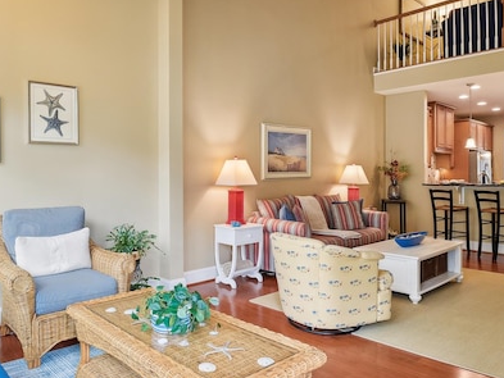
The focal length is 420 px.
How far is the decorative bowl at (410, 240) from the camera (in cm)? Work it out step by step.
Edges: (394, 239), (426, 236)
Physical size ~ 34.2 cm
Apparent size = sqrt((426 - 394)**2 + (239 - 236)**2) = 32 px
Distance = focal length * physical size / apparent size = 420 * 34.2 / 32 = 448.9 cm
